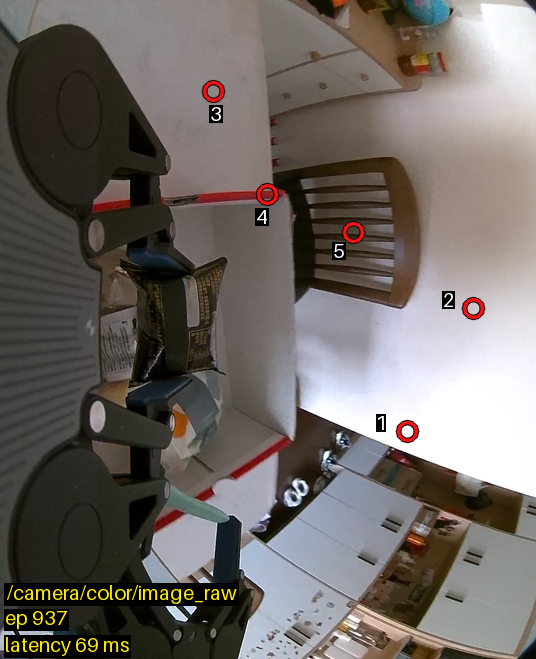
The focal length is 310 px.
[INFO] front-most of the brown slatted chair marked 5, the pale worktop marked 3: The pale worktop.
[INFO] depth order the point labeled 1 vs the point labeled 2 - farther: The point labeled 1.
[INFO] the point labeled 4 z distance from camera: 24.4 centimetres.
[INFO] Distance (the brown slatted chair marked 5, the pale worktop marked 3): 72.5 centimetres.
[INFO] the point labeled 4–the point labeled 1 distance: 109.3 centimetres.
